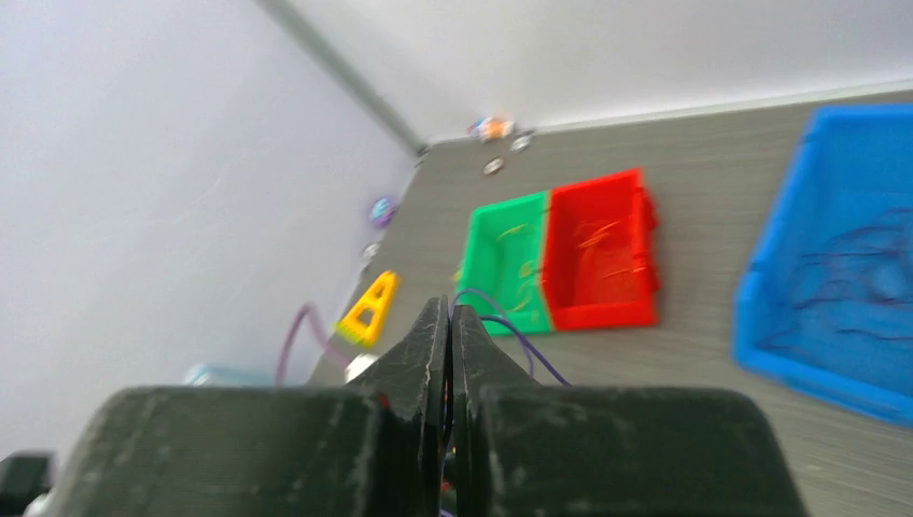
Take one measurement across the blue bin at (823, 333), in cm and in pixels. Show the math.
Physical size ≈ 25.3 cm
Edge pixels: (823, 108), (823, 399)
Apparent size = 399 - 108 = 291 px
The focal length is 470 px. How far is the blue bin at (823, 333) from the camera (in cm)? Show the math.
Depth = focal length * physical size / apparent size = 470 * 25.3 / 291 = 40.9 cm
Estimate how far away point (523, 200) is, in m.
0.63
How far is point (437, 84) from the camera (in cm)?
85.0
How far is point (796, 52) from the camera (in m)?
0.53
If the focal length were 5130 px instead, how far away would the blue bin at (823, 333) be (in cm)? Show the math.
Depth = focal length * physical size / apparent size = 5130 * 25.3 / 291 = 446.0 cm
